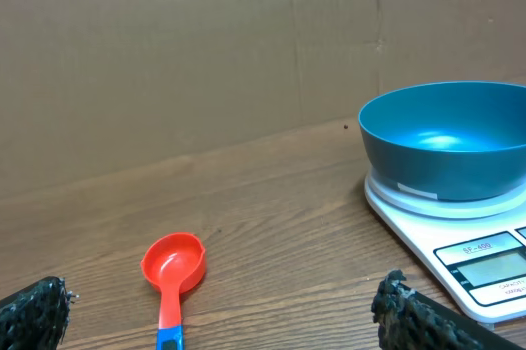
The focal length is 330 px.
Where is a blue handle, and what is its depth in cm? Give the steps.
Pixel: (170, 340)
Edge pixels: (157, 342), (182, 342)
Size in the image = 182 - 157 = 25 px
Actual size ≈ 2.1 cm
Distance = focal length * actual size / size in the image = 330 * 2.1 / 25 = 27.7 cm
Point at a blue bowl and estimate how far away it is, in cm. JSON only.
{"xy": [455, 133], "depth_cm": 37.3}
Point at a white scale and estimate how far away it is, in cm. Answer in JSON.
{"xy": [475, 239], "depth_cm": 27.5}
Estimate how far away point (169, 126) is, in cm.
59.7
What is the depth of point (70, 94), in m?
0.56
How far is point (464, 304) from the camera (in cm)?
23.7
